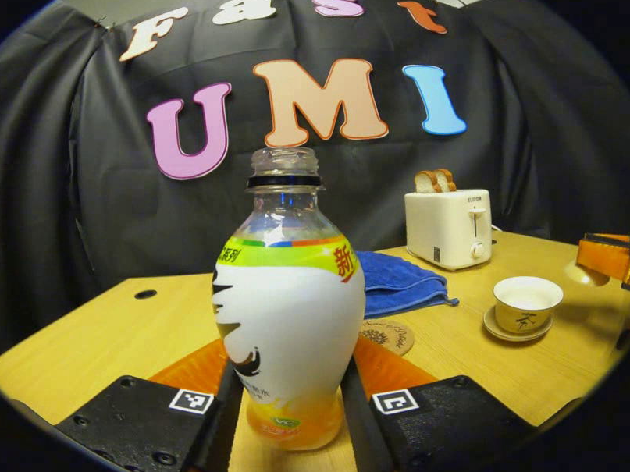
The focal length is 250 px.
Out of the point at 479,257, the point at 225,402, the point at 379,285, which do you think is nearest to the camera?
the point at 225,402

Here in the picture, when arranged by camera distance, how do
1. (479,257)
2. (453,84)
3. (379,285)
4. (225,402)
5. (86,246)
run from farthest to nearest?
1. (453,84)
2. (86,246)
3. (479,257)
4. (379,285)
5. (225,402)

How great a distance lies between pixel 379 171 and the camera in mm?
694

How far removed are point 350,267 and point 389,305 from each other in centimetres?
28.3

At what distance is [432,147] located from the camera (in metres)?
0.685

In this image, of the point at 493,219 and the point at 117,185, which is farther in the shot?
the point at 493,219

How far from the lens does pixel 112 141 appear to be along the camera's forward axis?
54.2 centimetres

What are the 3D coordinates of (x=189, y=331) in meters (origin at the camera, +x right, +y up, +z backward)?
(-0.180, -0.161, -0.308)

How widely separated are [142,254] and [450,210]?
804 millimetres

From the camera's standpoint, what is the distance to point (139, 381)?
5.9cm

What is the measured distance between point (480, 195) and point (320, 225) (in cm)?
47.2

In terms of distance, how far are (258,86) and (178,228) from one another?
1.726 feet

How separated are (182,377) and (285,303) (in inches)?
2.42

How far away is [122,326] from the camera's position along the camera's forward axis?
30.4 cm

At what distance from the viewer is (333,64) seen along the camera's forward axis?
58.3 centimetres

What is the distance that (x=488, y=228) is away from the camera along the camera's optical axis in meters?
0.432

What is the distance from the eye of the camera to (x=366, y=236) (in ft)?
2.412

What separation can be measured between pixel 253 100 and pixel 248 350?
0.711 metres

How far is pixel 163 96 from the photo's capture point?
1.871ft

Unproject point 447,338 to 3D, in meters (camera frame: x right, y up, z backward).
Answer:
(0.155, -0.136, -0.239)

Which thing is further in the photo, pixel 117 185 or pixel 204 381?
pixel 117 185

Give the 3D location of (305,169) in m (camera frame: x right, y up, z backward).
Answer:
(-0.003, 0.028, -0.090)

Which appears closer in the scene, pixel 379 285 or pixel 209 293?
pixel 379 285
